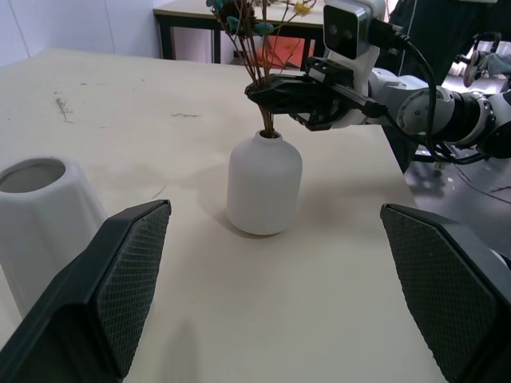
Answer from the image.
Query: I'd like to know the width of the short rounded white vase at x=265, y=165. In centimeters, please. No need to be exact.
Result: 7 cm
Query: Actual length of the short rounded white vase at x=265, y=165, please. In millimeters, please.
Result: 94 mm
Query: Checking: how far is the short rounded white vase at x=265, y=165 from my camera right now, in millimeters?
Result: 275 mm
